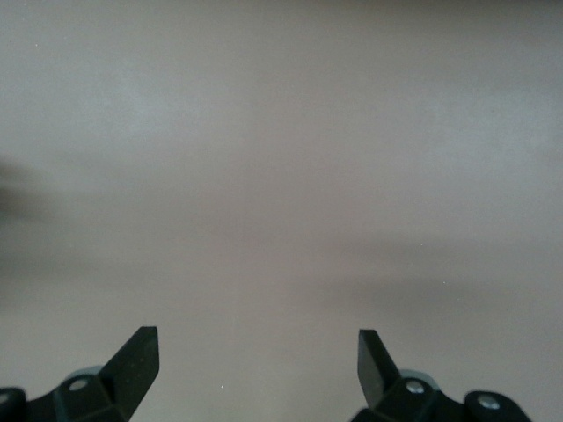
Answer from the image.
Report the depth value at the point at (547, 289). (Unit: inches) 23 inches
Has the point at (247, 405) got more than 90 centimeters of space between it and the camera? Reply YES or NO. NO
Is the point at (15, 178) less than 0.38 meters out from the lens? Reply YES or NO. NO
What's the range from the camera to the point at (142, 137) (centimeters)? 53 centimeters
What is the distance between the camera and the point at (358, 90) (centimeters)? 53 centimeters
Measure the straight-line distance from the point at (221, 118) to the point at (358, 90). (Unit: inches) 9 inches
